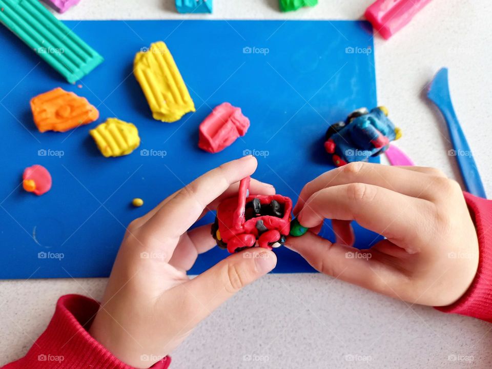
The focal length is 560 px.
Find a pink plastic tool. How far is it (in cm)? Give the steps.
Position in the image: (397, 157)
Edge pixels: (386, 150), (413, 165)
Span in the image = √((413 - 386)² + (165 - 150)²) = 31 px
True span ≈ 1.8 cm
Distance = focal length · true span / span in the image = 560 · 1.8 / 31 = 32.5 cm
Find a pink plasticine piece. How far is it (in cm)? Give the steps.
Position in the image: (222, 127)
Edge pixels: (200, 147), (240, 111)
Span in the image = √((240 - 200)² + (147 - 111)²) = 54 px
True span ≈ 3.2 cm
Distance = focal length · true span / span in the image = 560 · 3.2 / 54 = 33.2 cm
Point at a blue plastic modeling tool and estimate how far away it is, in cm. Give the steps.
Position in the image: (455, 133)
Edge pixels: (436, 74), (480, 197)
Span in the image = √((480 - 436)² + (197 - 74)²) = 131 px
True span ≈ 7.8 cm
Distance = focal length · true span / span in the image = 560 · 7.8 / 131 = 33.3 cm
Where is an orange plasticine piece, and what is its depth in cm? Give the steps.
Position in the image: (61, 110)
Edge pixels: (31, 108), (98, 112)
Span in the image = √((98 - 31)² + (112 - 108)²) = 67 px
True span ≈ 4.0 cm
Distance = focal length · true span / span in the image = 560 · 4.0 / 67 = 33.4 cm
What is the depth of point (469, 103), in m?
0.338
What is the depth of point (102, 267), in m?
0.318
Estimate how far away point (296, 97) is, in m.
0.336
